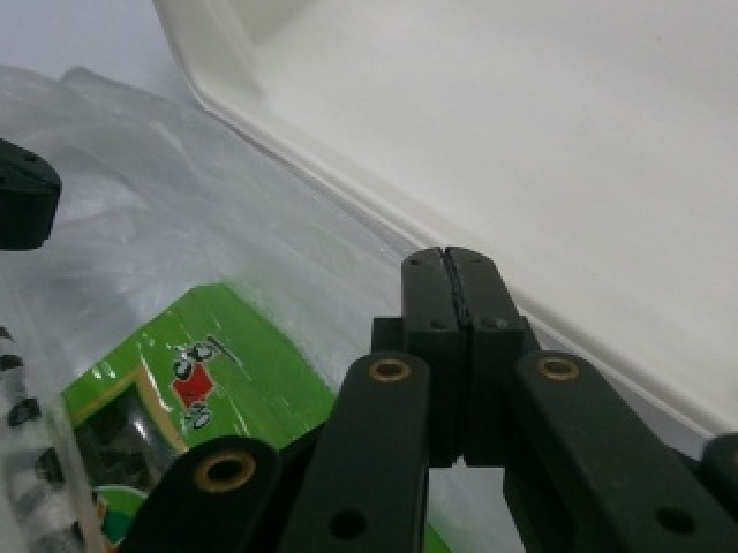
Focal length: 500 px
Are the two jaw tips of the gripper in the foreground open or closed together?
The two jaw tips are closed together.
Estimate how far from the lens pixel 324,153 is. Give it in centimeters. Answer in JSON.
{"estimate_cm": 21.3}
Of pixel 84,206 and pixel 727,390, which lies nearer to the camera? Answer in JSON.
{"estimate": "pixel 727,390"}
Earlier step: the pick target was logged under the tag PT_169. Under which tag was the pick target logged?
PT_169
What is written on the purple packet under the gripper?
The packet is not purple; it is green, with dark lettering and a red shape on it.
Which is at a greater distance from the camera, pixel 254,298 or the packet at 192,369? Answer in JSON.
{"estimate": "pixel 254,298"}
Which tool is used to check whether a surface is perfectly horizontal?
A spirit level
Does pixel 716,309 fall at a range of less than 25cm from the camera? Answer in JSON.
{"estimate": true}
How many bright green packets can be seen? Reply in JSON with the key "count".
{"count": 1}
